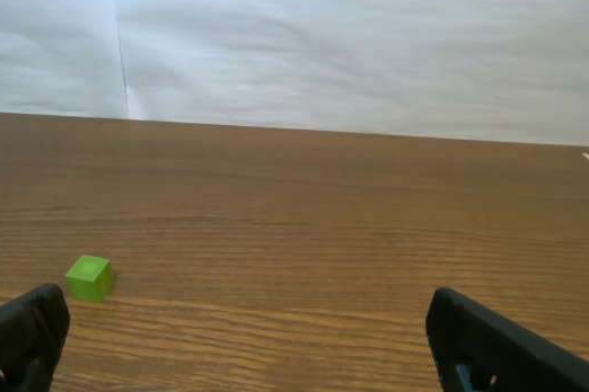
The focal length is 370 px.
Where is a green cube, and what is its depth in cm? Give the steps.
Location: (90, 275)
Edges: (67, 273), (112, 282)
Apparent span = √((112 - 67)² + (282 - 273)²) = 46 px
Real span ≈ 3.7 cm
Depth = focal length × real span / apparent span = 370 × 3.7 / 46 = 29.8 cm
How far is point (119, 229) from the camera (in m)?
0.39
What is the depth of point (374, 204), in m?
0.45
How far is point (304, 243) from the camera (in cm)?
38.3
